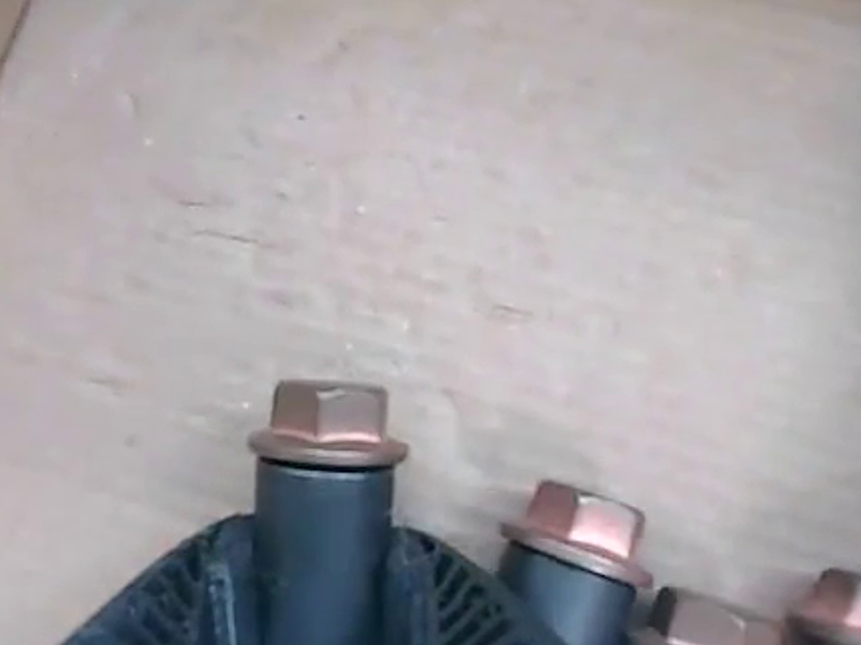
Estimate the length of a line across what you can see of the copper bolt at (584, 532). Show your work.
Real size ≈ 1.0 cm
Endpoints: (574, 563), (598, 495)
Apparent size = √((598 − 574)² + (563 − 495)²) = 72 px
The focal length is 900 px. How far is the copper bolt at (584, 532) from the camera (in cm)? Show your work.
Distance = focal length × real size ÷ apparent size = 900 × 1.0 ÷ 72 = 12.5 cm
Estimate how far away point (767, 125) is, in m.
0.144
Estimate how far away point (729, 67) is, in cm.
14.5
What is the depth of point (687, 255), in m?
0.143
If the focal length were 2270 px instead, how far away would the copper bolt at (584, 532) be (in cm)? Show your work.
Distance = focal length × real size ÷ apparent size = 2270 × 1.0 ÷ 72 = 31.5 cm
